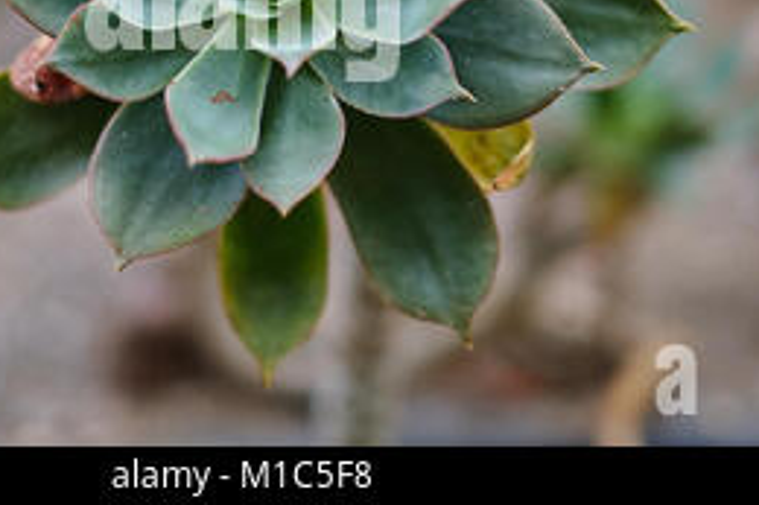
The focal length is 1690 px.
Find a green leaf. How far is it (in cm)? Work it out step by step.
Location: (415, 220)
Endpoints: (357, 115), (468, 337)
Apparent size = √((468 - 357)² + (337 - 115)²) = 248 px
True size ≈ 5.0 cm
Distance from the camera = focal length · true size / apparent size = 1690 · 5.0 / 248 = 34.1 cm
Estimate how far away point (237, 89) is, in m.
0.32
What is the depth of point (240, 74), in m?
0.33
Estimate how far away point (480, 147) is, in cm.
35.5
